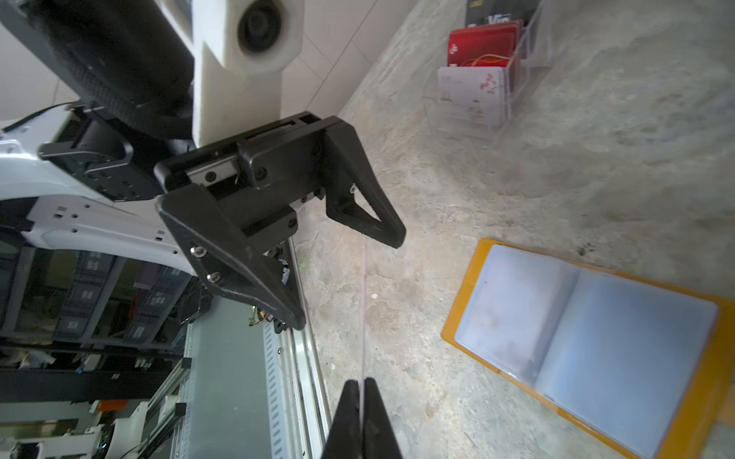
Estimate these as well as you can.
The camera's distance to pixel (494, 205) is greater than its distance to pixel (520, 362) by 0.064 meters.
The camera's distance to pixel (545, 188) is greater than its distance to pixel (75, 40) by 0.112 meters.
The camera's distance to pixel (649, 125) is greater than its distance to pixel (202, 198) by 0.086 meters.
